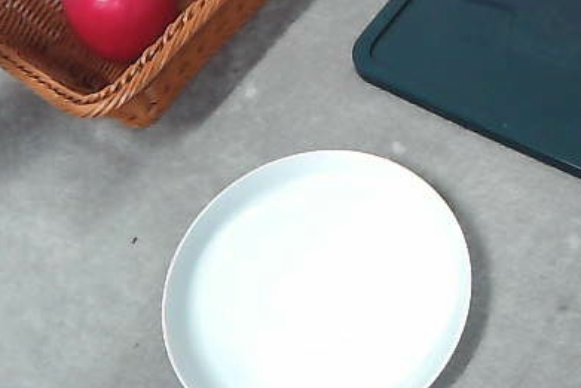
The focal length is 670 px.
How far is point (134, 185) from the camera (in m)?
0.484
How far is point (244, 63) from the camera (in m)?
0.508
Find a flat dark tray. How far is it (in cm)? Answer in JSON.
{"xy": [580, 60], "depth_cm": 43.0}
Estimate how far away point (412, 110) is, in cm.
45.1
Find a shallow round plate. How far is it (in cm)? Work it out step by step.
Location: (317, 298)
Edge pixels: (162, 298), (470, 298)
Span in pixels = 470 − 162 = 308 px
Real span ≈ 18.5 cm
Depth = focal length × real span / span in pixels = 670 × 18.5 / 308 = 40.2 cm
